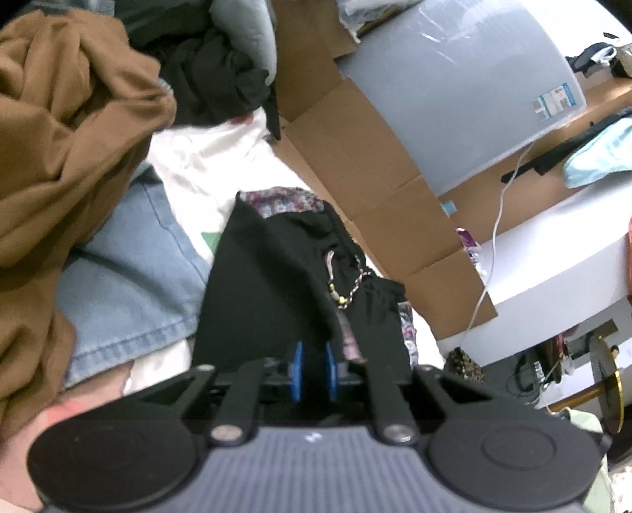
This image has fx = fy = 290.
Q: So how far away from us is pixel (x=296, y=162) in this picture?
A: 0.643 meters
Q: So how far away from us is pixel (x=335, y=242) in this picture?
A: 0.521 meters
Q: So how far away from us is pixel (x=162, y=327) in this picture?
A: 0.221 meters
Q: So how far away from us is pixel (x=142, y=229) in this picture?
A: 0.237 meters
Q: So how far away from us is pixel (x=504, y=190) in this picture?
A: 0.770 meters
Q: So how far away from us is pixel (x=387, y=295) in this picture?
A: 0.587 meters
